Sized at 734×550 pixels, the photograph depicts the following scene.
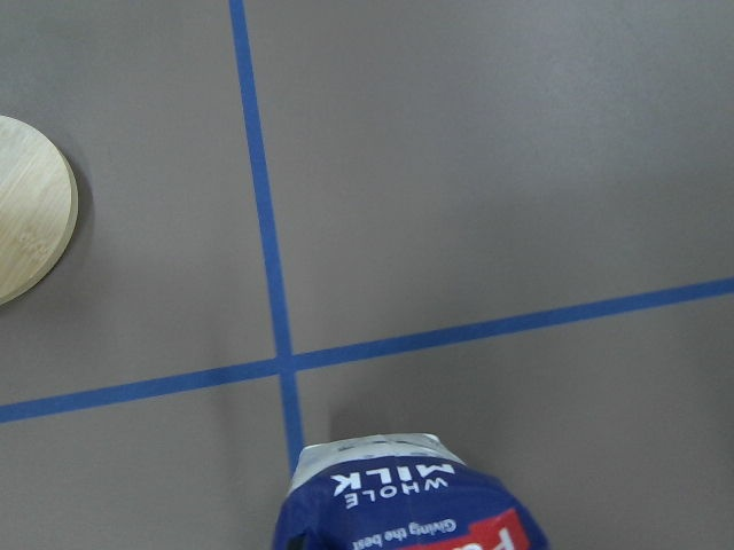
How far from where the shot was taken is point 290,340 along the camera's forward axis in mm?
324

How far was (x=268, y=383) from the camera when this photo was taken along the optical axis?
0.318 metres

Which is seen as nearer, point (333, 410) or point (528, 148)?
point (333, 410)

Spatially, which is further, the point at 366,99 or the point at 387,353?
the point at 366,99

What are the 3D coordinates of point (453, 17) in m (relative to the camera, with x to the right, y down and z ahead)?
(0.062, -0.187, 0.383)

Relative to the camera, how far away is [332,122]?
35.9 centimetres

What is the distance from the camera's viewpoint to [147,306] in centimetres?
32.5

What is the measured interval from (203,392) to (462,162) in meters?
0.221

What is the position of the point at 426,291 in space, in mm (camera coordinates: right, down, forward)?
(37, 8, 335)

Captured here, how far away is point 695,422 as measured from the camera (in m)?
0.325

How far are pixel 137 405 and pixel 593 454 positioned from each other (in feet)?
0.888

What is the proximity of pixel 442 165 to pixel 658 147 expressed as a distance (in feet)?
0.499

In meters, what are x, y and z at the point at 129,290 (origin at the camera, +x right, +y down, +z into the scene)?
(-0.146, 0.008, 0.326)

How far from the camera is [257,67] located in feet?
1.202

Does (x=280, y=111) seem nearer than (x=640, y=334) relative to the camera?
No

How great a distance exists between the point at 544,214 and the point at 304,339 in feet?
0.577

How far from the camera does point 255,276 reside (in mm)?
332

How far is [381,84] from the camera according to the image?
1.207 ft

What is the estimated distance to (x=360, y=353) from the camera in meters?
0.325

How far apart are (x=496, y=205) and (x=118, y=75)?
26.8cm

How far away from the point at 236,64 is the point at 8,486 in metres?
0.295
